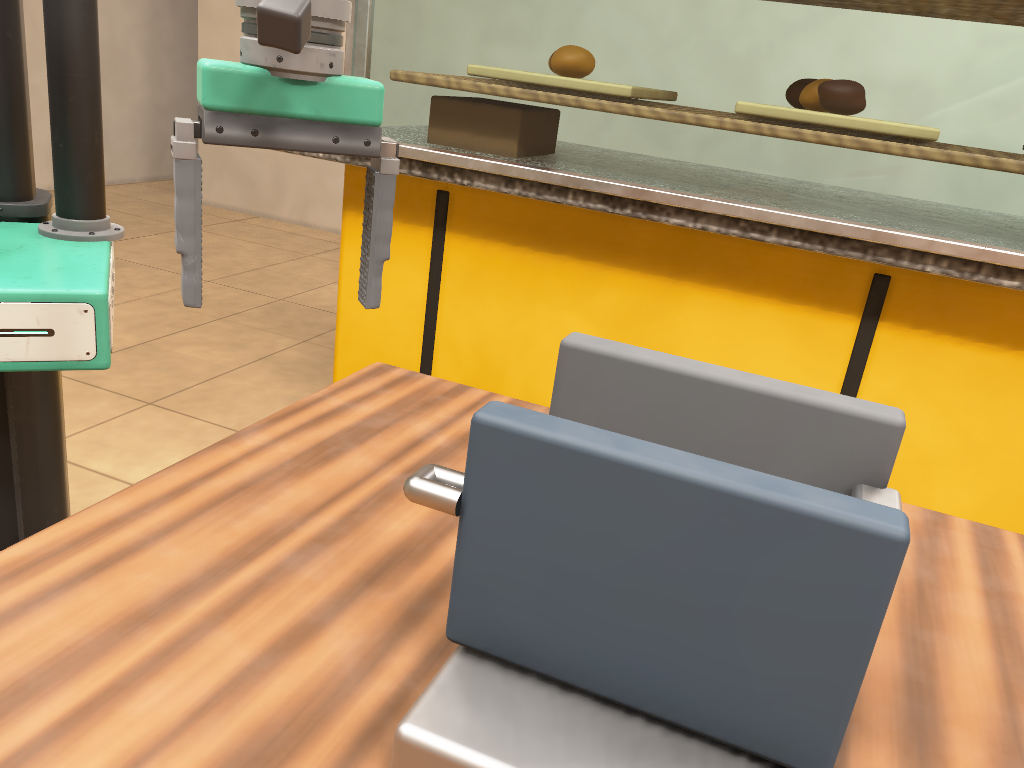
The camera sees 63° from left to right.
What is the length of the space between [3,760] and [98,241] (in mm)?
643

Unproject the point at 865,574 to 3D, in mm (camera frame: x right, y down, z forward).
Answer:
(171, 92, 407)

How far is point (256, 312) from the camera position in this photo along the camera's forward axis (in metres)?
3.977

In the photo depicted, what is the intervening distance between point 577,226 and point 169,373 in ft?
5.741

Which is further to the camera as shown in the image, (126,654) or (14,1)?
(14,1)

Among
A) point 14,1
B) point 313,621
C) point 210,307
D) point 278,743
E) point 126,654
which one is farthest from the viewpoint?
point 210,307

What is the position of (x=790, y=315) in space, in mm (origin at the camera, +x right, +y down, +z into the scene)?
(705, -173, 2131)

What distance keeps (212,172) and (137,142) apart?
983 mm

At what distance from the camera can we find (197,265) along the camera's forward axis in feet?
1.804

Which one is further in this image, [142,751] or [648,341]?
[648,341]

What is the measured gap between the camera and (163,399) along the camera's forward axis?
2.934 m

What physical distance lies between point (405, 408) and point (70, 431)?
2.083m

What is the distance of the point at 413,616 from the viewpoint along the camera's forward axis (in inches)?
24.05

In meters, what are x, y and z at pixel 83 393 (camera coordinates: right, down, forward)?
(-1.473, 0.033, 2.896)

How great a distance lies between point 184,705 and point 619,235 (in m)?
1.892

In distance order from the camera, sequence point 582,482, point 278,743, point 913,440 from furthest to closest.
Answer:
point 913,440 → point 278,743 → point 582,482

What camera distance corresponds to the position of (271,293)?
14.108 feet

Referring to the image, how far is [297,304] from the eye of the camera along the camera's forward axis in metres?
4.180

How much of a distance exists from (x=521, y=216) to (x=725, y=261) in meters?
0.566

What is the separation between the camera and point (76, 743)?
467 mm

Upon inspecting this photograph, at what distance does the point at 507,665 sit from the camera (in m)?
0.513

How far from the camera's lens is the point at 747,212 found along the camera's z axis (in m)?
1.870

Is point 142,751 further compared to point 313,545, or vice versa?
point 313,545
